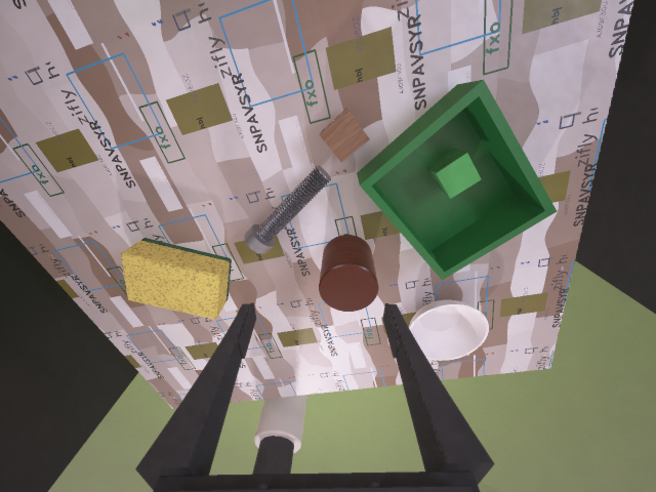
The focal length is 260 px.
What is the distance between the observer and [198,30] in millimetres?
210

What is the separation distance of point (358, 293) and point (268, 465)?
1.286ft

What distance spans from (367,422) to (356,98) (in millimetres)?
2471

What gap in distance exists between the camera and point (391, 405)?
1.977 metres

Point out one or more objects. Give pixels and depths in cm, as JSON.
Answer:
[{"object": "cylinder", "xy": [347, 274], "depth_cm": 24.1}, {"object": "sponge", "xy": [176, 278], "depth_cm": 28.6}, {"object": "block", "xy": [344, 135], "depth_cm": 21.5}, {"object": "bolt", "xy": [286, 211], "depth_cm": 25.7}, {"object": "bowl", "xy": [449, 329], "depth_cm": 34.8}, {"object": "tray", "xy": [474, 209], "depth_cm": 26.8}]

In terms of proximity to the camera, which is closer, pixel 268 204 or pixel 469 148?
pixel 469 148

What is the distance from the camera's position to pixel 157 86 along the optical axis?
231 mm

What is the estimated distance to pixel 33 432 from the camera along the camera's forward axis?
0.417 meters

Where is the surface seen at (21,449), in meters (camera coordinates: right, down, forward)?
(-0.477, 0.316, 0.400)

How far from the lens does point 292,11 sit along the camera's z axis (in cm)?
20.2

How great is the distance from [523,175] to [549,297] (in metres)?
0.201

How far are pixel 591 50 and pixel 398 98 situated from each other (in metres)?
0.152

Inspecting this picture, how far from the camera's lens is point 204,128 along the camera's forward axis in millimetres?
246

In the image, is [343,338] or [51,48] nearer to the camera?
[51,48]

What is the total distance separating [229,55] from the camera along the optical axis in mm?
218

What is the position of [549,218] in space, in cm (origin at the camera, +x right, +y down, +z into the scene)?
(23.5, -2.9, 27.2)

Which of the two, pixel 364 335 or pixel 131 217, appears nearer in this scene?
pixel 131 217

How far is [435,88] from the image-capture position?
22.2 cm
